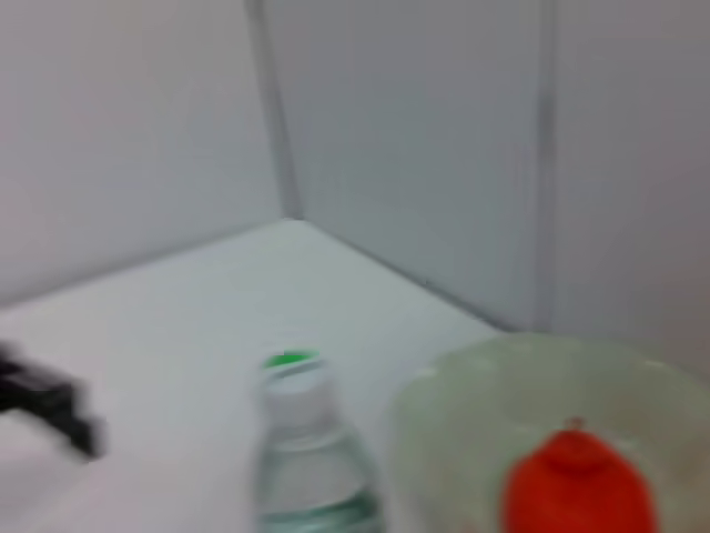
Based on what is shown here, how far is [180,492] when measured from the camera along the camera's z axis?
45.7cm

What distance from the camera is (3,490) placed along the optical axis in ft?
1.541

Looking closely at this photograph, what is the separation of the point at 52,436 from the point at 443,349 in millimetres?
317

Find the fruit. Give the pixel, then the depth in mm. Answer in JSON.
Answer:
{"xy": [575, 488], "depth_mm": 364}

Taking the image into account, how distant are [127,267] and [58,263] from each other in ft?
0.232

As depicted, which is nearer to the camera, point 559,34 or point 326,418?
point 326,418

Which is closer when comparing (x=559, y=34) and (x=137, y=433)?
(x=559, y=34)

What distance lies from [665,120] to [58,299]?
1.929 ft

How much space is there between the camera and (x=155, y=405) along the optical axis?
0.539 meters

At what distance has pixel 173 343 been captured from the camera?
617 millimetres

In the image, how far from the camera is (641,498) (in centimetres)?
37.2

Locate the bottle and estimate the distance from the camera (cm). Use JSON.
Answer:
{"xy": [305, 444], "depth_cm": 27.2}

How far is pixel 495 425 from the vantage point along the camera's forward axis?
476mm

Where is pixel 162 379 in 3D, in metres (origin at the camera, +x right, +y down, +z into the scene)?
(-0.169, 0.094, 0.570)

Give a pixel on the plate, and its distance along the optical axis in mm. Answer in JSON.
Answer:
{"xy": [466, 422], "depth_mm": 471}

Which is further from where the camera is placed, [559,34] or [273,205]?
[273,205]

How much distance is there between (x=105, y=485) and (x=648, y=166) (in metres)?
0.417

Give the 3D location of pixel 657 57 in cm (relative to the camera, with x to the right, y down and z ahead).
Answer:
(17.1, -12.2, 39.3)

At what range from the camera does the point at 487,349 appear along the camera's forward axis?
1.607ft

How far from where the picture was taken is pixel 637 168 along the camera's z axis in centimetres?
43.0
